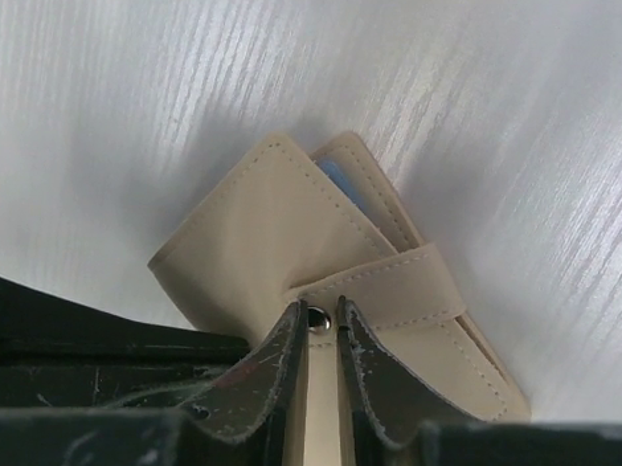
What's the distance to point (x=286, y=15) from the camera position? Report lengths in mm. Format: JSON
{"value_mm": 148}
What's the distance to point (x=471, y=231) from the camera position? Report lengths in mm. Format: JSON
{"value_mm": 146}
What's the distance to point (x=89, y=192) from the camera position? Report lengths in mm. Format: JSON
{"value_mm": 188}
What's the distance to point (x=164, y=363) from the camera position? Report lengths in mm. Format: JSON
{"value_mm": 141}
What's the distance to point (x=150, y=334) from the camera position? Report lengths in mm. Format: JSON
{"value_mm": 141}
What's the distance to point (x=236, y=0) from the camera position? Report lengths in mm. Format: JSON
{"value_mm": 152}
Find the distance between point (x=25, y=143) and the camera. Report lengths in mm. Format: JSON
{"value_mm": 192}
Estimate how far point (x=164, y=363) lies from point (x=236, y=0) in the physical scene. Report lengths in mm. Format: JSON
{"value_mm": 105}
